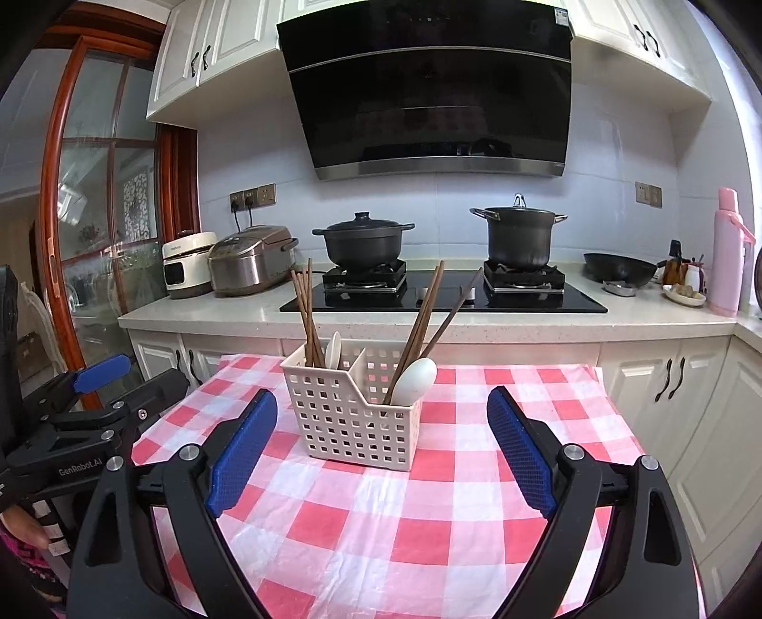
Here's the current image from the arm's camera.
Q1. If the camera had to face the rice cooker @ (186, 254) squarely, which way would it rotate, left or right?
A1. left

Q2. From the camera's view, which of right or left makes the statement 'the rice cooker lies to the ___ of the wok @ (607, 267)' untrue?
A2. right

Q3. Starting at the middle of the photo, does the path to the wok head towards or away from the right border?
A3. towards

